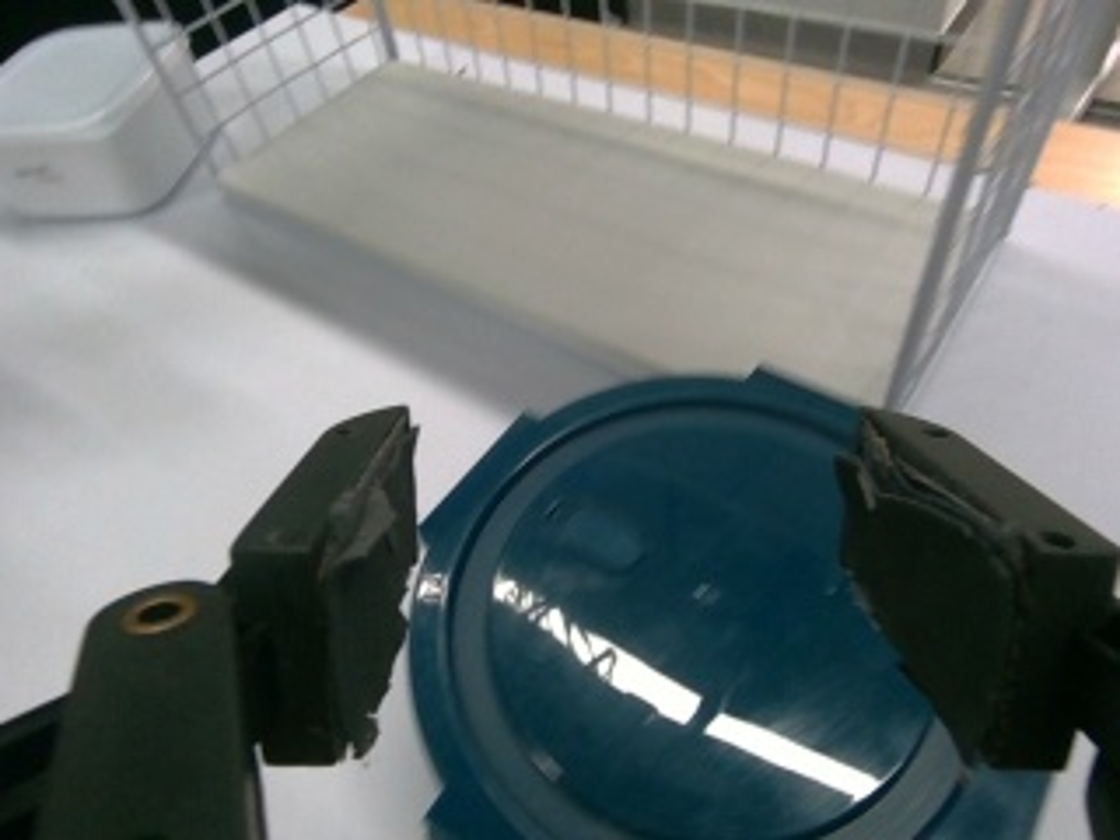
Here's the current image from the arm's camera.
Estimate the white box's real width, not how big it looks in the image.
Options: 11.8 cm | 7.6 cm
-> 11.8 cm
